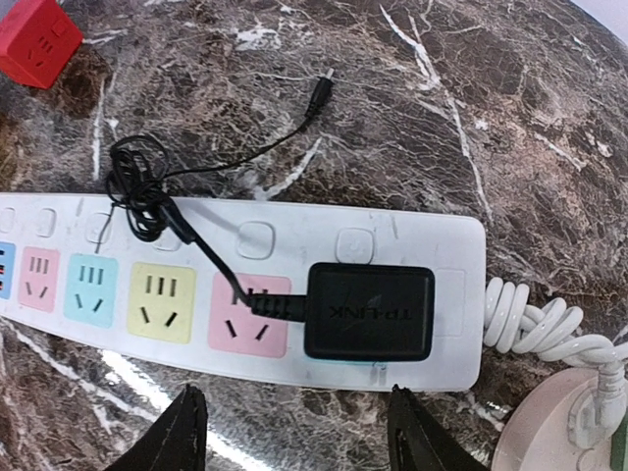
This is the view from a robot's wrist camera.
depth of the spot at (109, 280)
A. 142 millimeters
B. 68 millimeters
A
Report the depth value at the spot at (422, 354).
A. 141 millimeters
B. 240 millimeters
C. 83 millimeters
C
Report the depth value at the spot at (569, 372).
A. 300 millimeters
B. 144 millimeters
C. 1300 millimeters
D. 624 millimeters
B
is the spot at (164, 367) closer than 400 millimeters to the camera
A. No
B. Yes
B
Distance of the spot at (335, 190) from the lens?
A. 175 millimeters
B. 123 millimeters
A
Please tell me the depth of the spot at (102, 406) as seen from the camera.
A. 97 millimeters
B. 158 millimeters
B
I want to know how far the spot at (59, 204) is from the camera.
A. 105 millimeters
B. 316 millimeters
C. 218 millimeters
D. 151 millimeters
D
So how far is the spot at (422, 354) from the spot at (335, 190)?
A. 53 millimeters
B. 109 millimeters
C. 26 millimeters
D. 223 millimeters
B
